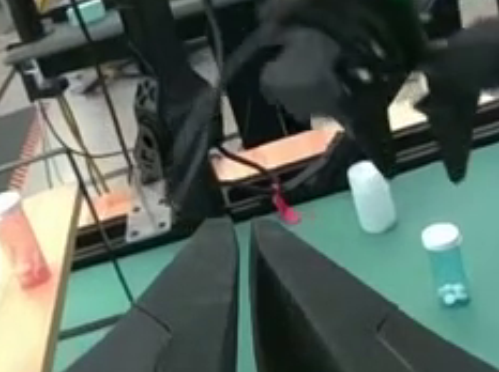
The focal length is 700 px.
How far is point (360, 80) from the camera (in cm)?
41.2
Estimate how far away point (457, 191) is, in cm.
65.9
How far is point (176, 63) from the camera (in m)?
0.674
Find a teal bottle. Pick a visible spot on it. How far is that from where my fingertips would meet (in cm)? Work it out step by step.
Where the fingertips would meet: at (244, 249), depth ≈ 11.0 cm
Teal bottle: at (446, 264), depth ≈ 52.3 cm
Forward = object depth − fingertip depth = 52.3 − 11.0 = 41.3 cm
Right of the fingertips ≈ 19.2 cm
Down from the fingertips ≈ 8.3 cm
Straight-line distance = √(forward² + right² + down²) = √(41.3² + 19.2² + 8.3²) = 46.3 cm
